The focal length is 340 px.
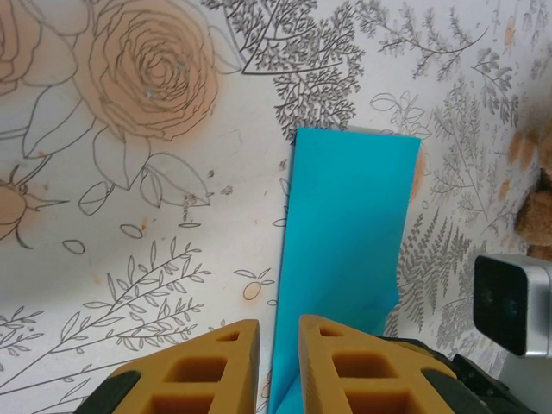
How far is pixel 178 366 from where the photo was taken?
0.229ft

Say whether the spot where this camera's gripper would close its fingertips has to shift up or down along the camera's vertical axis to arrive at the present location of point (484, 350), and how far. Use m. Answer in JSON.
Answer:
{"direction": "down", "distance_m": 0.137}

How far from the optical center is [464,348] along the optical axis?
349mm

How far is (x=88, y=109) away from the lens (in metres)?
0.088

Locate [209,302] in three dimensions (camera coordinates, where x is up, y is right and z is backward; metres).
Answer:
(-0.036, -0.024, -0.128)

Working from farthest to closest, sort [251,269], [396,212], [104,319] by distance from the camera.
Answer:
[396,212], [251,269], [104,319]

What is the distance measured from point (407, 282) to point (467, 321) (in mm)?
157

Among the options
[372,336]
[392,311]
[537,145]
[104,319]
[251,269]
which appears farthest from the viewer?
[537,145]

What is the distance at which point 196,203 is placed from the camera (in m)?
0.114

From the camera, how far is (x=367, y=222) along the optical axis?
0.178 m

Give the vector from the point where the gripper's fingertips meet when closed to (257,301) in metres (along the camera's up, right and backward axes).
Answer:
(-0.005, -0.008, -0.050)

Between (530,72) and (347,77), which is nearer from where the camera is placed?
(347,77)

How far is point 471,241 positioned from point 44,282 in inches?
11.84

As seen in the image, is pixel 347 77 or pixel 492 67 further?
pixel 492 67

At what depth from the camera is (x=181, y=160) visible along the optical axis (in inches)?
4.23

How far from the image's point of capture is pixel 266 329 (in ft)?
0.495

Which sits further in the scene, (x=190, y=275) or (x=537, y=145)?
(x=537, y=145)

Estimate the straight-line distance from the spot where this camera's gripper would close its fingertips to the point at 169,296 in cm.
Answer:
4.4

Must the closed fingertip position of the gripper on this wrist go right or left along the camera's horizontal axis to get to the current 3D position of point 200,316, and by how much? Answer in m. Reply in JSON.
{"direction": "left", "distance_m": 0.029}

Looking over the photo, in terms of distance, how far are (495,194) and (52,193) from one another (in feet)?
1.074

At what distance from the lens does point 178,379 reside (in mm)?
69

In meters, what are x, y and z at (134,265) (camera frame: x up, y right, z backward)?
(-0.018, -0.043, -0.106)

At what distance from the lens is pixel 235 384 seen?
60mm

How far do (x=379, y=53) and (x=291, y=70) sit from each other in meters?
0.054

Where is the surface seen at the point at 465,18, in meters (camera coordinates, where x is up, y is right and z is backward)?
(0.108, 0.111, -0.193)

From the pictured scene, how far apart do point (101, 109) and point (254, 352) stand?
74 millimetres

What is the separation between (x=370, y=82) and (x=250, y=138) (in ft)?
0.230
